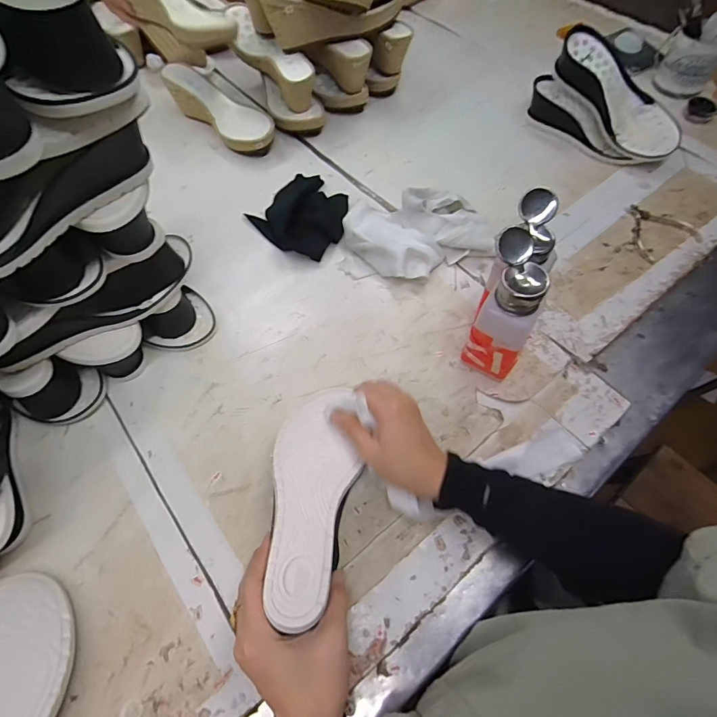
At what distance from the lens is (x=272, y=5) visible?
576 mm

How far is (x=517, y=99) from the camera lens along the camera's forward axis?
26.68 inches

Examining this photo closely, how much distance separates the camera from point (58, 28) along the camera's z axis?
10.25 inches

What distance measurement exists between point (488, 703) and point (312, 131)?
73.0cm

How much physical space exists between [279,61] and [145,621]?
72.2cm

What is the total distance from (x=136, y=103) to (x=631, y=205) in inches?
23.83

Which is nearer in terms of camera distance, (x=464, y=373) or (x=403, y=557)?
(x=403, y=557)

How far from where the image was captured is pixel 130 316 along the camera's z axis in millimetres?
431

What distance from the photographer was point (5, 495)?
352 mm

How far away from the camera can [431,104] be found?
70.3 centimetres

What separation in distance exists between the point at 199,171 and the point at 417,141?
355mm

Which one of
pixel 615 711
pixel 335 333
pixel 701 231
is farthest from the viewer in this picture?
pixel 701 231

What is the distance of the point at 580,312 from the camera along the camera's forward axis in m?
0.501

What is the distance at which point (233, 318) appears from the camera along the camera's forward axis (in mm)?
514

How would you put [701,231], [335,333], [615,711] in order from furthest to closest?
1. [701,231]
2. [335,333]
3. [615,711]

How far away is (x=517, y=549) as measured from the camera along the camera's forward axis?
0.391 meters

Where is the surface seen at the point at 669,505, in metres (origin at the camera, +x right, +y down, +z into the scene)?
(0.456, 0.216, 0.602)

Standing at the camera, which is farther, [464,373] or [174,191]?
[174,191]

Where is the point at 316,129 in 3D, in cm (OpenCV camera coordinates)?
(-6.9, -37.3, 67.0)

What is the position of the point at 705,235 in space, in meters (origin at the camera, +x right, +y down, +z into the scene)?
(0.459, -0.163, 0.543)

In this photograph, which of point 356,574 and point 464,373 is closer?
point 356,574

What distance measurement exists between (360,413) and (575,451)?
22.6 cm

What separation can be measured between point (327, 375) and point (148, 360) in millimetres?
212
